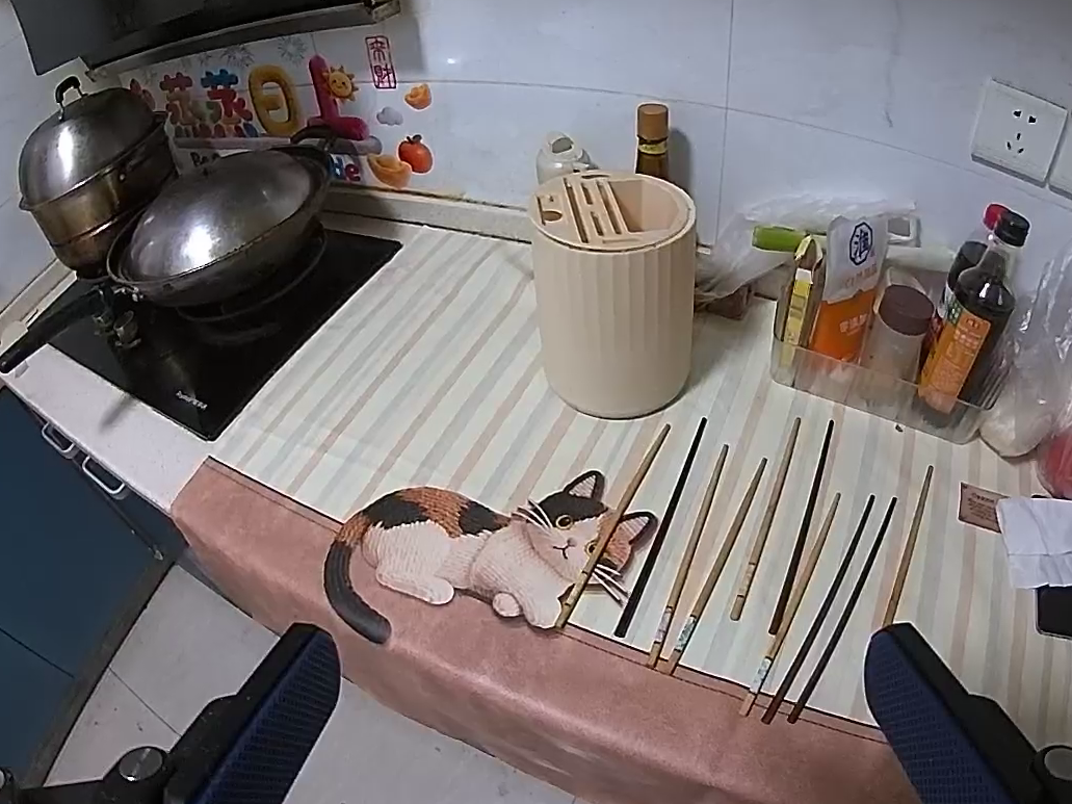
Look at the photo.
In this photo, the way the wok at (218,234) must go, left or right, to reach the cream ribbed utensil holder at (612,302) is right.
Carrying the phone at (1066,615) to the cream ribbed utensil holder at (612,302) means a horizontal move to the left in the frame.
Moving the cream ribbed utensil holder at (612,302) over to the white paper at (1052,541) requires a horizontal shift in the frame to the right.
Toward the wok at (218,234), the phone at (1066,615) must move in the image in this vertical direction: up.
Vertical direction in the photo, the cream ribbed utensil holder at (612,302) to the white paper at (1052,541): down.
